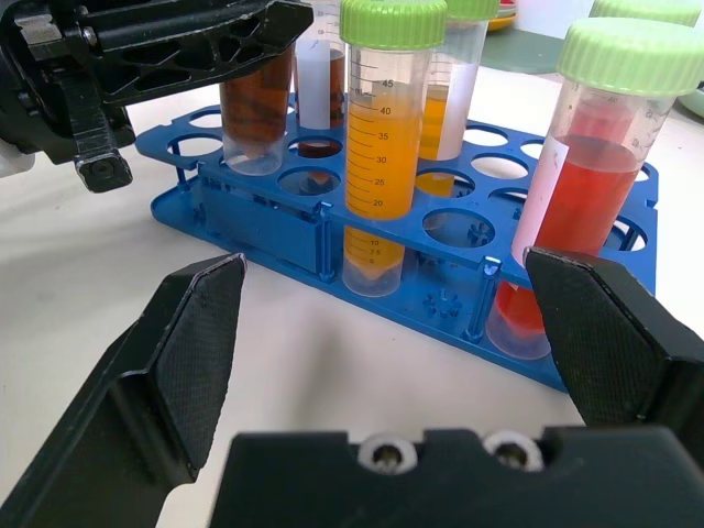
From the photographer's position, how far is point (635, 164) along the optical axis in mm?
122

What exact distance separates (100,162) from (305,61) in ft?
0.448

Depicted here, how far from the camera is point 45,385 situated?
6.19 inches

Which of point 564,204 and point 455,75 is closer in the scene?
point 564,204

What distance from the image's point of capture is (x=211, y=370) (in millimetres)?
79

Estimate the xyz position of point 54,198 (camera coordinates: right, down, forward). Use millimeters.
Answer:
(-174, -39, 256)

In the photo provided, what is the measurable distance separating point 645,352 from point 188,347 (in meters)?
0.070

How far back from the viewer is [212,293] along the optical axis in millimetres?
84

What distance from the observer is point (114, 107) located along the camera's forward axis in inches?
5.15

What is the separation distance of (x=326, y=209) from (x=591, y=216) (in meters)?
0.097

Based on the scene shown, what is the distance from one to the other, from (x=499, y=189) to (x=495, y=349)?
0.245ft

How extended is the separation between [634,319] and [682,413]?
14mm

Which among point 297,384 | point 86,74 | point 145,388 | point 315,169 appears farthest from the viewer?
point 315,169

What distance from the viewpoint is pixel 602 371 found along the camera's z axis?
7.3 cm

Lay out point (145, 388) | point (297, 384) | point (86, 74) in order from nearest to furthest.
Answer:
point (145, 388) < point (86, 74) < point (297, 384)

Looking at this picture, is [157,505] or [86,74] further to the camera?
[86,74]

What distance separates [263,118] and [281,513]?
0.595 ft

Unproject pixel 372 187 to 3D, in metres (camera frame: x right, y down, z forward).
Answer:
(0.010, -0.029, 0.167)

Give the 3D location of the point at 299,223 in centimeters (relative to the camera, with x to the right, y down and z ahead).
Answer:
(-2.0, -1.7, 19.0)

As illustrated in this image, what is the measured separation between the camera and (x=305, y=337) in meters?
0.179

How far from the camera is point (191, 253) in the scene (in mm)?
220

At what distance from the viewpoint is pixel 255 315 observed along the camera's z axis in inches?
7.40

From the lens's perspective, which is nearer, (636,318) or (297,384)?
(636,318)
